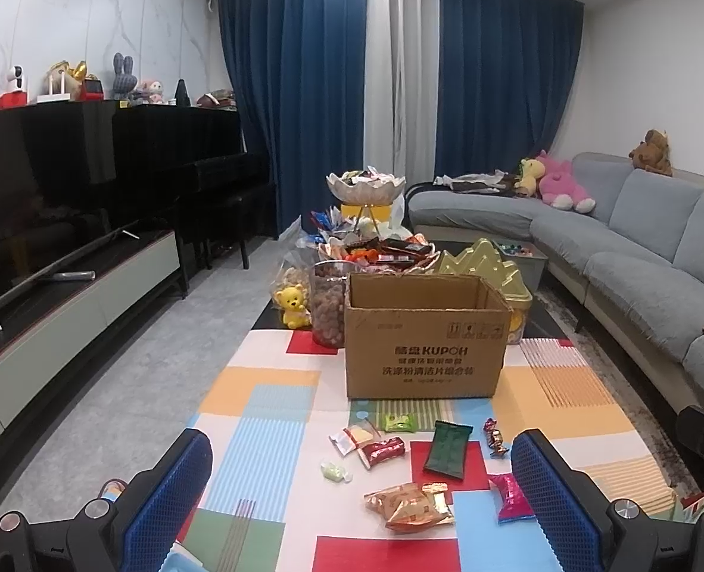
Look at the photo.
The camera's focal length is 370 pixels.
Please identify which of the point at 495,29 and the point at 500,445 is nearest the camera.
A: the point at 500,445
B: the point at 495,29
Answer:
A
i need the depth for the point at 394,25
A: 2.37 metres
B: 1.65 metres
Answer:
A
Estimate depth: the point at 229,456.
A: 0.21 metres
B: 0.89 metres
C: 0.43 metres
Answer:
C
The point at 588,325 to the point at 317,27, how far?
A: 1.34 metres
B: 12.13 metres
C: 5.82 metres
D: 2.80 metres
Answer:
D
distance from camera to the point at 588,325?
A: 0.84 metres
B: 1.55 metres
Answer:
B
Can you tell how far the point at 370,469 is from the camera?
A: 0.62 metres
B: 0.41 metres
C: 0.28 metres
D: 0.19 metres
Answer:
B
